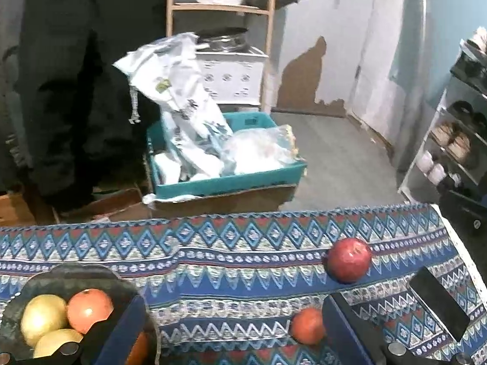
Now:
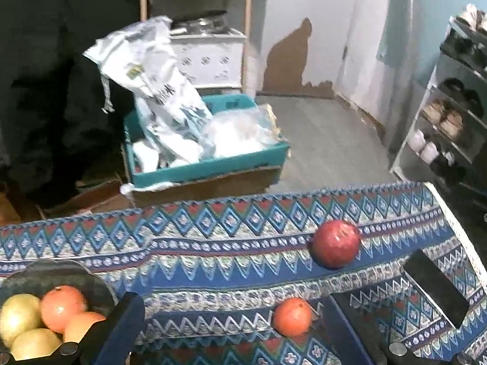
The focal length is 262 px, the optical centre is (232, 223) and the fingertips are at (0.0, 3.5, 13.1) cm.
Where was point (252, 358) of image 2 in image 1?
[270, 363]
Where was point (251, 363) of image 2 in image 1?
out of view
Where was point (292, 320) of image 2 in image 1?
[308, 328]
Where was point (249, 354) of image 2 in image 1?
[268, 359]
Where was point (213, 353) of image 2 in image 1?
[236, 357]
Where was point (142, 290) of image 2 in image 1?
[169, 296]
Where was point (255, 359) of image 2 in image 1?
[273, 364]
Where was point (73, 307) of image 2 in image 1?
[101, 310]
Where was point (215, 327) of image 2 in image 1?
[238, 333]
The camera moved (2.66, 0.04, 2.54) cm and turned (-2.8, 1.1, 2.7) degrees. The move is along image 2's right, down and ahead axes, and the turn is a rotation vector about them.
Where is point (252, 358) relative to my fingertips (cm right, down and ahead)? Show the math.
Match in image 1: (270, 363)
Lens distortion: too large to triangulate
Depth by eye: about 26.8 cm
Right of the camera: about 2.2 cm
Down from the camera: about 15.3 cm
Offset = (right, down, depth) - fingertips = (2.2, 15.3, 26.8) - (0.0, 3.5, 13.1) = (2.2, 11.8, 13.7) cm
If I closed now, would that point be between the fingertips? no
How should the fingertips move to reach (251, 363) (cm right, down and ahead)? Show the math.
Match in image 1: out of view, so can't triangulate
Depth by eye: about 26.4 cm
Right of the camera: about 2.2 cm
Down from the camera: about 15.6 cm
Offset = (right, down, depth) - fingertips = (2.2, 15.6, 26.4) - (0.0, 3.5, 13.1) = (2.2, 12.1, 13.3) cm
If I closed now, would that point be between the fingertips? no
